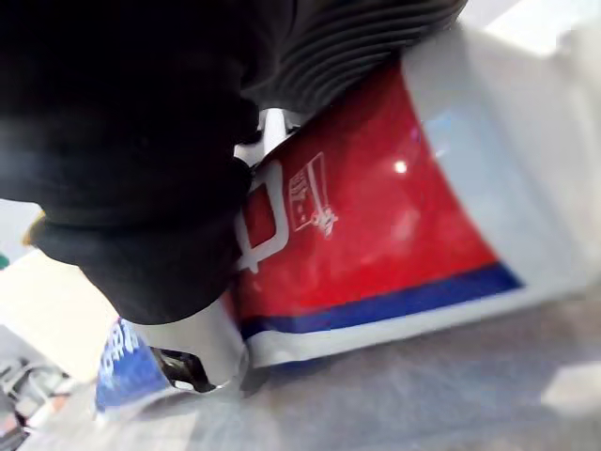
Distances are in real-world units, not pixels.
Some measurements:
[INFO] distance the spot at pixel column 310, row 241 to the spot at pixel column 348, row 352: 2.0in.
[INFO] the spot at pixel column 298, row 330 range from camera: 3.3in.
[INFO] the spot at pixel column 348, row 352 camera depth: 4.0in.
